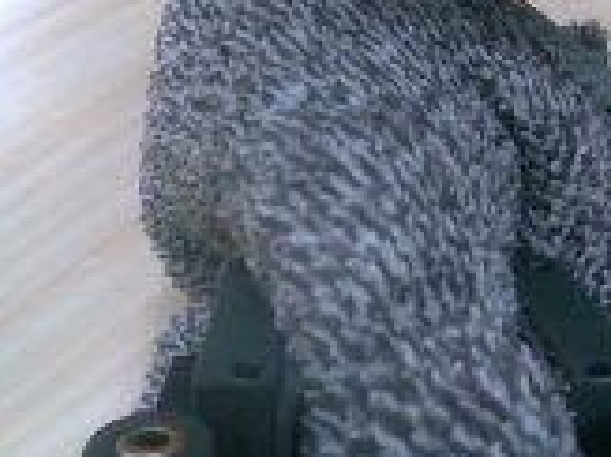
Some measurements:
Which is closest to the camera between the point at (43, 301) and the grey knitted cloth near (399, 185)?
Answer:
grey knitted cloth near (399, 185)
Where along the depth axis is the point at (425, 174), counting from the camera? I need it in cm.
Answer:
8.1
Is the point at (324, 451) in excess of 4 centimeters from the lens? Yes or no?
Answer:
yes
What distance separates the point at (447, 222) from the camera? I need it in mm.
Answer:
79
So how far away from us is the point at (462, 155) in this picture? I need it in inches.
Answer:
3.3
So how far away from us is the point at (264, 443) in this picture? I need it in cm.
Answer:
6.9
